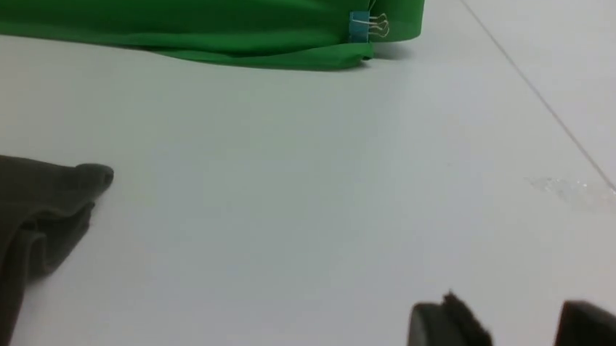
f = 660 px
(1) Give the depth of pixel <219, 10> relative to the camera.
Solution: 25.6 inches
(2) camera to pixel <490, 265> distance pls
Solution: 16.6 inches
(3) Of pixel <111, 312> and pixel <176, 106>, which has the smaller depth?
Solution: pixel <111, 312>
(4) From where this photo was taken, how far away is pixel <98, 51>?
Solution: 25.3 inches
